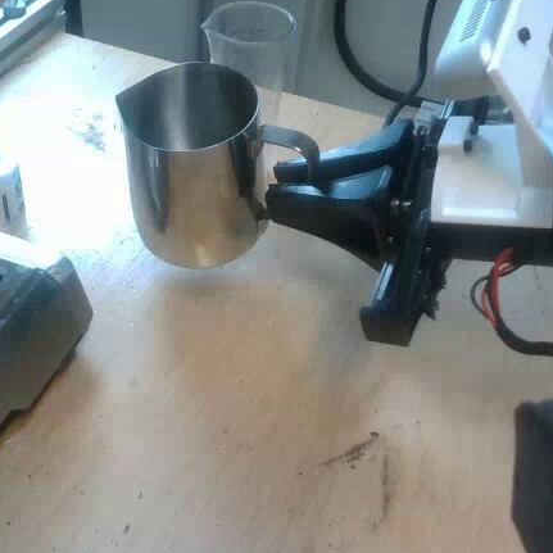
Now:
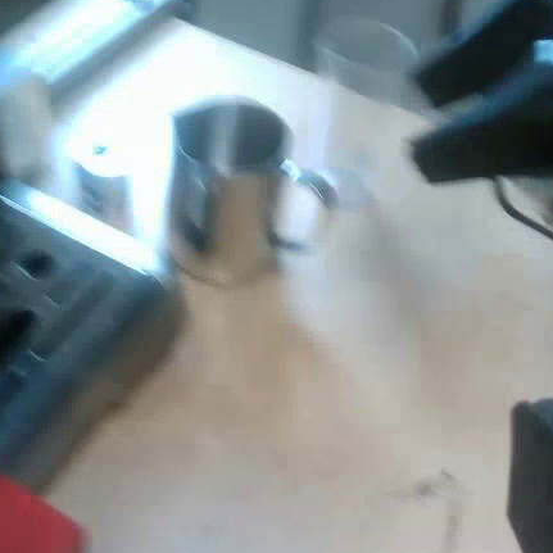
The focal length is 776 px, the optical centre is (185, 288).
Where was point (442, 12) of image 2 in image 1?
[333, 18]
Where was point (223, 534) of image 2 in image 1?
[148, 535]
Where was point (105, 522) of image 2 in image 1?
[17, 541]
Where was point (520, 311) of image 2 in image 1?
hidden
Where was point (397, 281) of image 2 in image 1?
[306, 256]
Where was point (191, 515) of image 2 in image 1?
[112, 520]
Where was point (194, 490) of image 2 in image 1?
[113, 494]
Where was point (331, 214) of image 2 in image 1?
hidden
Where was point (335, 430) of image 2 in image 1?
[257, 411]
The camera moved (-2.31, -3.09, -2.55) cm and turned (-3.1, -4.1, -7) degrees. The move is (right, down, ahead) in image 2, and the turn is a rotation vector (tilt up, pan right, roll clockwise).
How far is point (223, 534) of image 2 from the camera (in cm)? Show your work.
Same point in image 1: (148, 535)
Lens distortion: small
Without the rotation = (148, 535) rotated by (3.1, 4.1, 7) degrees = (177, 486)
Shift in y = 486 - 534 = -48 px
Pixels from centre = 486 - 288 = 198 px
Depth = (focal length · move down - pixels from centre · move ahead) / shift = (776 · (-3.09) - 198 · (-2.55)) / (-48) = (-2397.84 - (-504.9)) / (-48) = -1892.94 / (-48) = 39.4 cm
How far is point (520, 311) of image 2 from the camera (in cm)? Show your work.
Same point in image 1: hidden, so can't triangulate
Depth ≈ 50.9 cm
